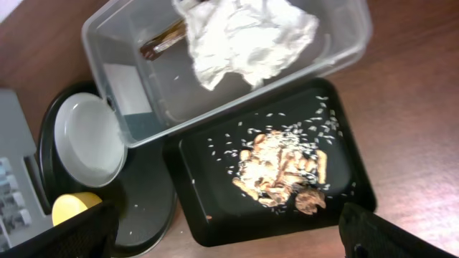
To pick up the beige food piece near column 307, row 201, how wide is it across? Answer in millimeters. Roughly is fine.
I'd say 38mm.
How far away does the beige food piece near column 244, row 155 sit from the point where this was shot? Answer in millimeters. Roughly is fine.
About 362mm.
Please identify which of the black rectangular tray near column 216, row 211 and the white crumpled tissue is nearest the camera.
Looks like the white crumpled tissue.
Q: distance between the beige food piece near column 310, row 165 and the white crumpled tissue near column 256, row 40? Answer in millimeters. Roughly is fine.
roughly 186mm
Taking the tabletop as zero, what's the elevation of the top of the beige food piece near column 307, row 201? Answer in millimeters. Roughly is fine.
Its top is 24mm up.
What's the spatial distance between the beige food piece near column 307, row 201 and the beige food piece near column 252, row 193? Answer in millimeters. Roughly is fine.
Approximately 85mm.
